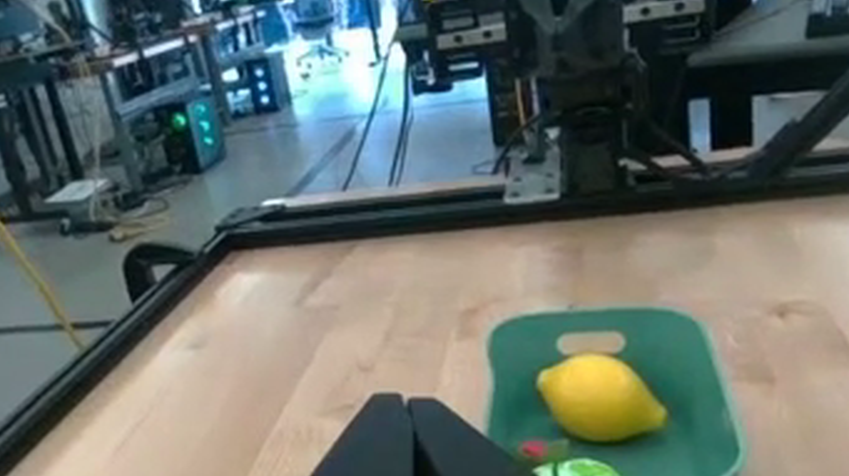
* **the lemon at (x=601, y=402) distance from viewpoint:** 15.3 inches
* **the lemon at (x=601, y=402) width, estimated:** 1.8 inches
